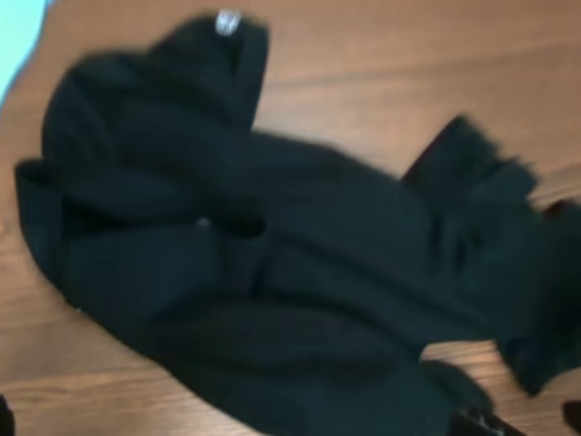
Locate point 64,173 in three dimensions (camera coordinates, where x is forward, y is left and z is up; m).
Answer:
(0.395, 0.161, 0.032)

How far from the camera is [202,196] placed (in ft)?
1.36

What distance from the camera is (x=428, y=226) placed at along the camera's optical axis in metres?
0.46

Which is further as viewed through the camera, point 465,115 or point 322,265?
point 465,115

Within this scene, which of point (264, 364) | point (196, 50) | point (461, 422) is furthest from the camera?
point (196, 50)

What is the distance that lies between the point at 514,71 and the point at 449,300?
21.5 centimetres

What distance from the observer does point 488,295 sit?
469 mm

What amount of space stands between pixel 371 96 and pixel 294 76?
6.8 centimetres

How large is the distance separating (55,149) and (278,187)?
0.559ft

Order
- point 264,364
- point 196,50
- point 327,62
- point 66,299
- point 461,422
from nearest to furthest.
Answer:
1. point 461,422
2. point 66,299
3. point 264,364
4. point 196,50
5. point 327,62

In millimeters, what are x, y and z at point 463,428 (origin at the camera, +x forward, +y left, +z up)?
(93, -27, -33)

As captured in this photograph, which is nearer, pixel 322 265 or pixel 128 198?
pixel 128 198

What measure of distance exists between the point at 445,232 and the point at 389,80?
13.8 centimetres

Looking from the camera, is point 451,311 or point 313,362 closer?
point 313,362

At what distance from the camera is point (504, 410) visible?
1.574 feet

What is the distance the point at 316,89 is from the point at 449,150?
12.0 cm

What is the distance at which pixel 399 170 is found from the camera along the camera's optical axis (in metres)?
0.49

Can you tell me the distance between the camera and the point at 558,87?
529 mm

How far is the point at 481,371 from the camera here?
480 millimetres

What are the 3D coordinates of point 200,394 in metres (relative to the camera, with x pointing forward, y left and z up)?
(0.421, 0.068, -0.131)

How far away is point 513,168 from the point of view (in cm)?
48.0

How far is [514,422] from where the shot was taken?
1.576ft

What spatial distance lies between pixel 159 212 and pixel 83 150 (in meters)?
0.08
